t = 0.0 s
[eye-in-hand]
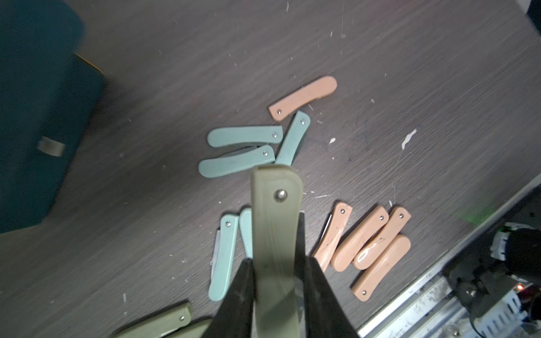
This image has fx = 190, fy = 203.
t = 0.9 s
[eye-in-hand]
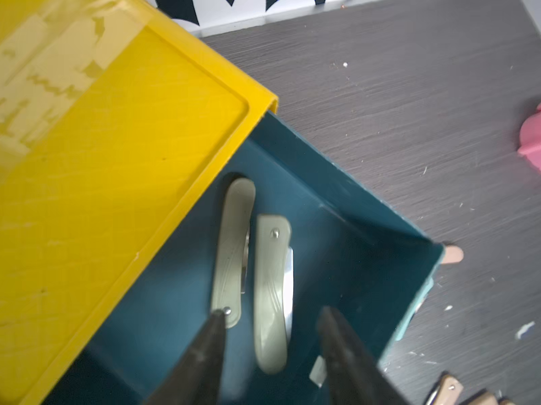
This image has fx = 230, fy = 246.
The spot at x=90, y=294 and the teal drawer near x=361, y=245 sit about 17.0 centimeters from each other.
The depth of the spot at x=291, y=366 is 16.3 centimeters.
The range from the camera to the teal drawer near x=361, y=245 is 18.1 centimeters.
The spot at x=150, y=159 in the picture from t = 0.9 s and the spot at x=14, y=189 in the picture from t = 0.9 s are 5.9 centimeters apart.
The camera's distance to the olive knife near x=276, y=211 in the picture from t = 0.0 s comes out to 8.1 centimeters.
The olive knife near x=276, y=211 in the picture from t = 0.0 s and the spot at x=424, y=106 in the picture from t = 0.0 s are 31.6 centimeters apart.
